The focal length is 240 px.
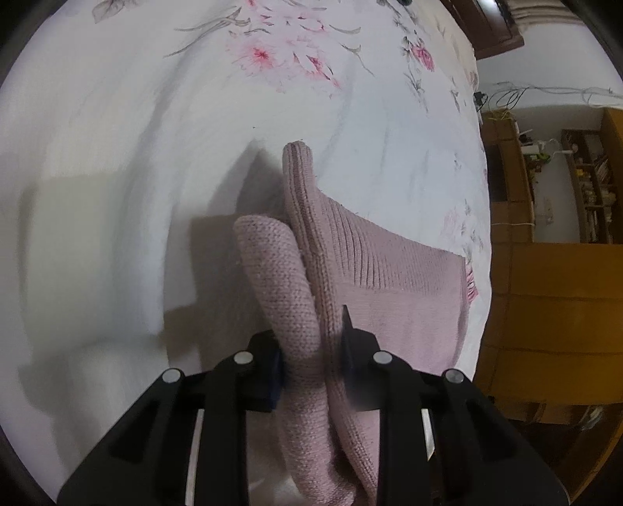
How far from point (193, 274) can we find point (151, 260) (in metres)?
0.024

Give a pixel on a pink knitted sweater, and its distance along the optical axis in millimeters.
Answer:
(393,288), 238 millimeters

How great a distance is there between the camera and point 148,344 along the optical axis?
91 millimetres

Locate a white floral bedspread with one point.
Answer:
(116, 155)

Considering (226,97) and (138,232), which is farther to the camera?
(226,97)

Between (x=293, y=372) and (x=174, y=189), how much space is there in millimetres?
104

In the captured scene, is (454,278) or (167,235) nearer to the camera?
(167,235)

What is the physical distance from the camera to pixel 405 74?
0.298m

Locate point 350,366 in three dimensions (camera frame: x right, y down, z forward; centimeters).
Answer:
(1.3, 3.9, 7.9)

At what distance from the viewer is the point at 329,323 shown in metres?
0.103

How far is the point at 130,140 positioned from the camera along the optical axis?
83 mm

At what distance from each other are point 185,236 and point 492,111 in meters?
2.400

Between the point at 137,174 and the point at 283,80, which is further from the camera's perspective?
the point at 283,80

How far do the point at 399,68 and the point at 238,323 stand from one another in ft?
1.405

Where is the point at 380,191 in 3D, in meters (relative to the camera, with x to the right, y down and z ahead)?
(0.070, -0.068, 0.237)

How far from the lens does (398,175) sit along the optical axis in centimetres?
26.6

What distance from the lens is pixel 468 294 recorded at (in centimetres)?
45.3

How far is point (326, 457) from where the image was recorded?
0.092m

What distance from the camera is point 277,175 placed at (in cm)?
14.8
